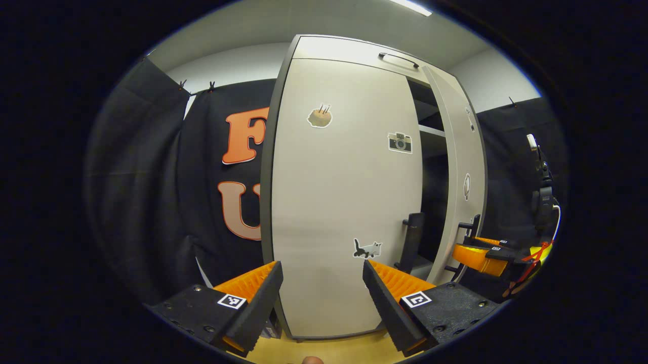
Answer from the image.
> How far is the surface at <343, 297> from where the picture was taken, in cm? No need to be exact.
Roughly 24cm.
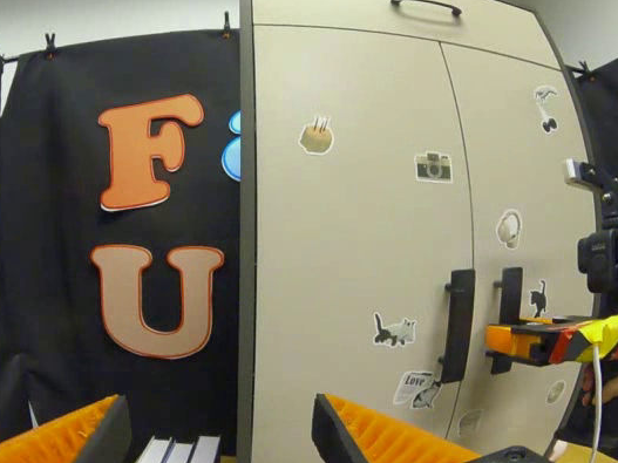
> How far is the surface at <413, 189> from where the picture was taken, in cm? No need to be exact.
Roughly 42cm.
